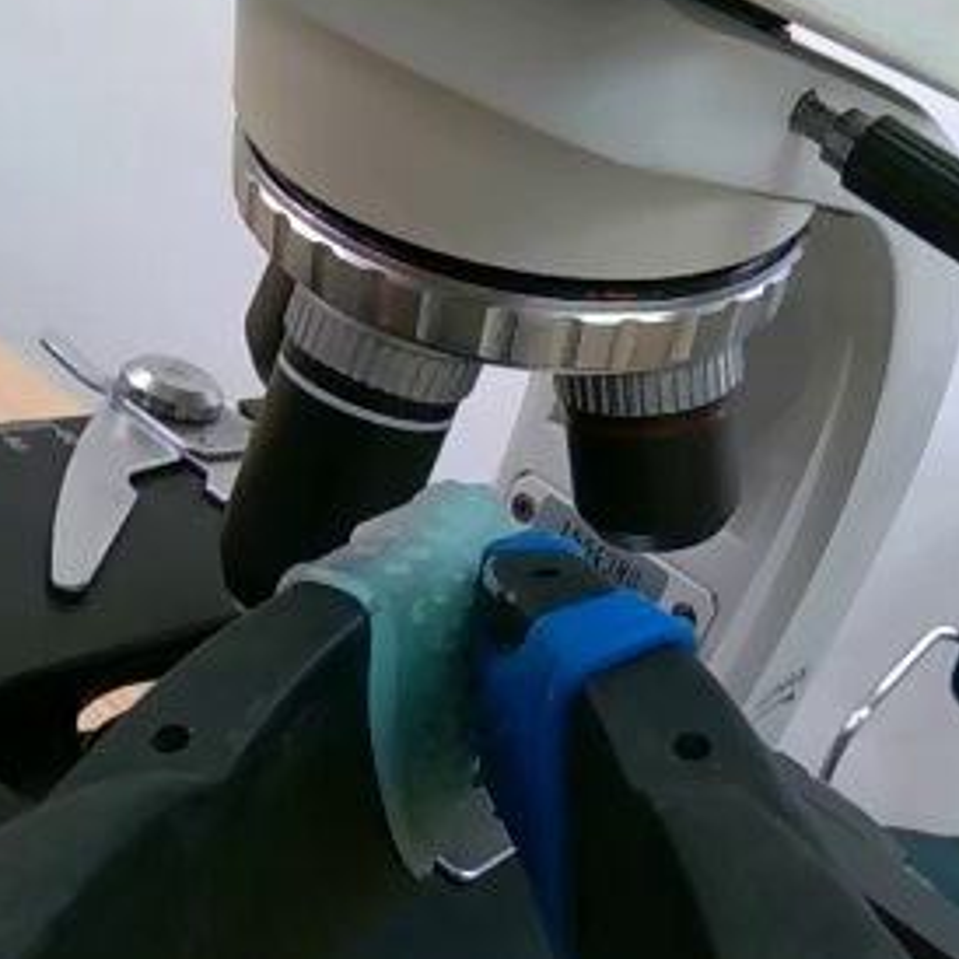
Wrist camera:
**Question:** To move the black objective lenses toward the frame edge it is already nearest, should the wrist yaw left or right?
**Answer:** left

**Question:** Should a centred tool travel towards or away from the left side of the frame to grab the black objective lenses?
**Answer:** away from

